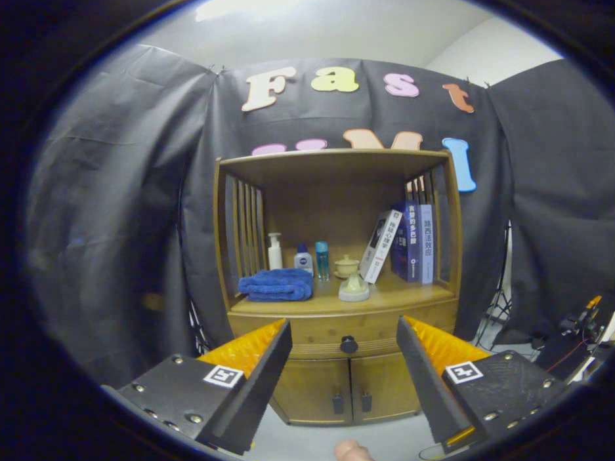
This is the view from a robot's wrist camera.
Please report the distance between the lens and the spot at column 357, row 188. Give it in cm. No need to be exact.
~77 cm.
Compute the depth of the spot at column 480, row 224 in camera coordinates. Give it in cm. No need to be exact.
~76 cm.
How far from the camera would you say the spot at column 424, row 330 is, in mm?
~107 mm.
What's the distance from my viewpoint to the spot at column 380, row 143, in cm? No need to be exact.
~79 cm.
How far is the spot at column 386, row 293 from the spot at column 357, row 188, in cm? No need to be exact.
~45 cm.
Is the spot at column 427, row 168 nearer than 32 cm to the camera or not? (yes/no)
No.
